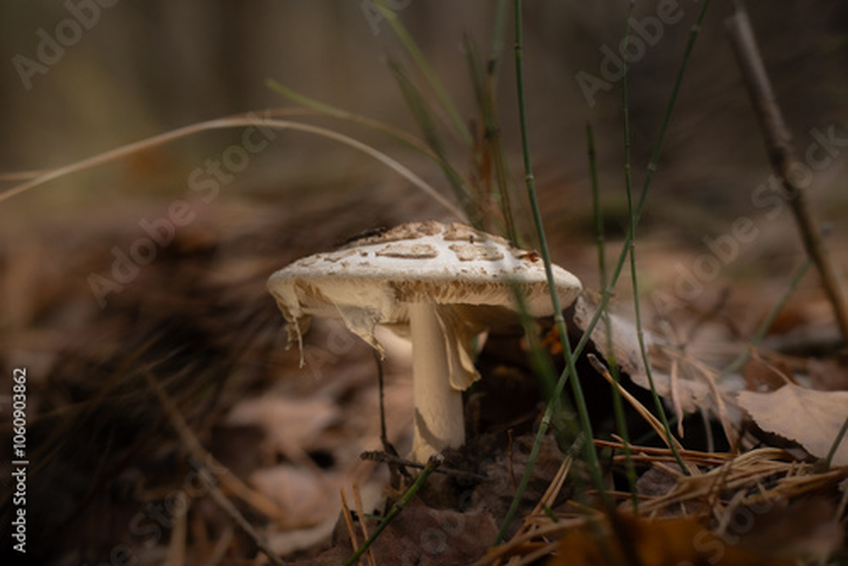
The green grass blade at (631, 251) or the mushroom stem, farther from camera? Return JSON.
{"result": "mushroom stem"}
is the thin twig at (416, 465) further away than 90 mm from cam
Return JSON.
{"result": true}
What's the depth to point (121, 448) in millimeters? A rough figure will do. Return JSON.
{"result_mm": 187}
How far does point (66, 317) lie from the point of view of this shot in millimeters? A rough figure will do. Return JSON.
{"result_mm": 223}
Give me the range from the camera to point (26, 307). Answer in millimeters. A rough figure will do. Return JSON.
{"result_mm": 225}
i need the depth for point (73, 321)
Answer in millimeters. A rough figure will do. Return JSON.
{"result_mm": 221}
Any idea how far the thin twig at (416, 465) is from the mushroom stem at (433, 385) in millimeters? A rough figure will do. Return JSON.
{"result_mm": 29}
